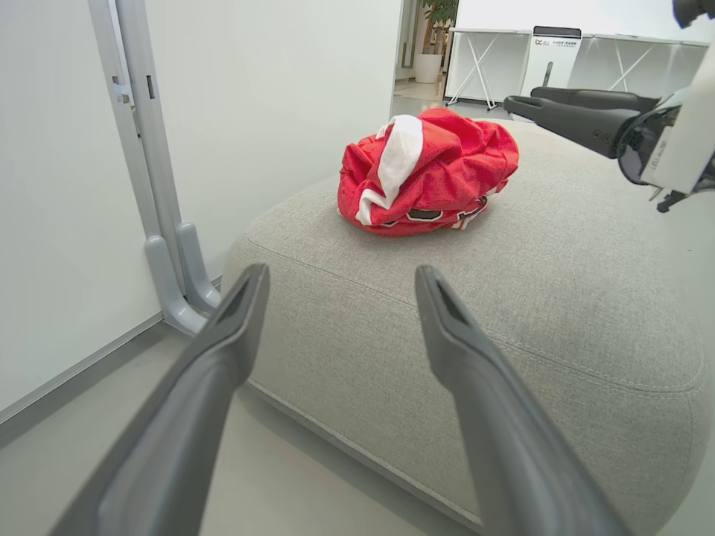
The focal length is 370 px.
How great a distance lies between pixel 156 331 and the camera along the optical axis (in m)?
0.718

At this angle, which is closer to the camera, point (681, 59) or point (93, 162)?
point (93, 162)

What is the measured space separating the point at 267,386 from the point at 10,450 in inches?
15.93

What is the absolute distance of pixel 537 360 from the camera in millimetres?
320

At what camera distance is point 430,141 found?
347 mm

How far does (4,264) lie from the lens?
0.422 metres

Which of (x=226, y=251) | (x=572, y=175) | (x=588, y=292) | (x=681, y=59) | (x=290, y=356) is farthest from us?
(x=681, y=59)

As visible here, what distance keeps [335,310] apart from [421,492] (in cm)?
23.5

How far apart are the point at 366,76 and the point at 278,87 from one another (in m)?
0.410

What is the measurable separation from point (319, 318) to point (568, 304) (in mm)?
238

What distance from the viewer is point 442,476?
15.17 inches

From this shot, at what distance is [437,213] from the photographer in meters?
0.388

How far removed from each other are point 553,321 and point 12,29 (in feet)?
2.111

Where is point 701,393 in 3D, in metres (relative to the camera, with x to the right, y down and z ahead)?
(0.278, 0.102, 0.302)

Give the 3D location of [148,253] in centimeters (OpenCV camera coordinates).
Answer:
(-35.8, -2.5, 60.2)

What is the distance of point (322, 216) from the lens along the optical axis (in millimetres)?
457

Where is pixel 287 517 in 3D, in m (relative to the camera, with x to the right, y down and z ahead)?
(-0.089, 0.321, 0.467)

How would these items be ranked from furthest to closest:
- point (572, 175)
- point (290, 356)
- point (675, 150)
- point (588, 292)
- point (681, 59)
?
point (681, 59) > point (572, 175) > point (290, 356) > point (588, 292) > point (675, 150)

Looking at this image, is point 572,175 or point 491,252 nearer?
point 491,252

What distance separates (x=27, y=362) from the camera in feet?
1.578

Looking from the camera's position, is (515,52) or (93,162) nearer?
(93,162)

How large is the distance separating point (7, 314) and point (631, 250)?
2.552 ft

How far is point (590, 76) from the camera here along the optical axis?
286.2cm
